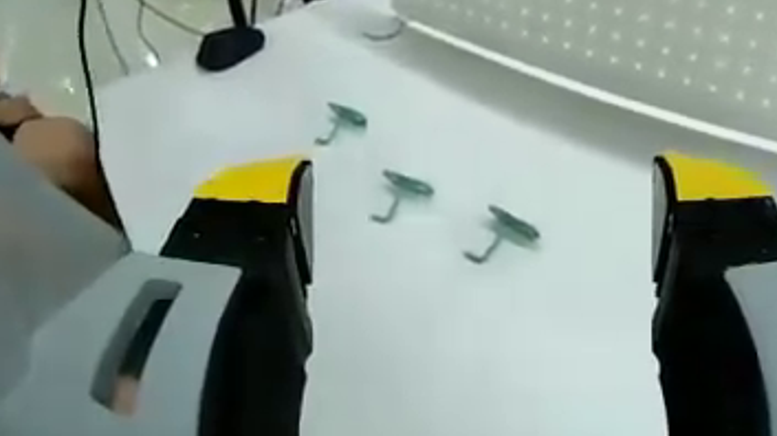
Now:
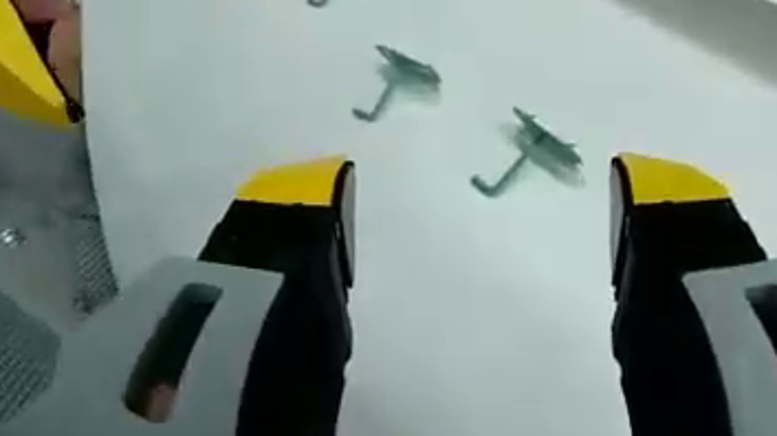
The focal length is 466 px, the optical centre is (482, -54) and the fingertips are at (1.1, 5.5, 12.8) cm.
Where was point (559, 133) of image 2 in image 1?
[522, 219]
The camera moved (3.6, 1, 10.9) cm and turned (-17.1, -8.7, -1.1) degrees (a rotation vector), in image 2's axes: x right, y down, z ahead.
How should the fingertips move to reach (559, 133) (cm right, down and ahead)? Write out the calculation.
Match in image 1: (522, 219)
Lens distortion: too large to triangulate
Estimated depth: about 22.1 cm
Right of the camera: about 3.9 cm
Down from the camera: about 9.5 cm
From the fingertips = (right, down, depth) - fingertips = (3.9, 9.5, 22.1) - (1.1, 5.5, 12.8) = (2.8, 4.0, 9.3) cm
Between the fingers? no
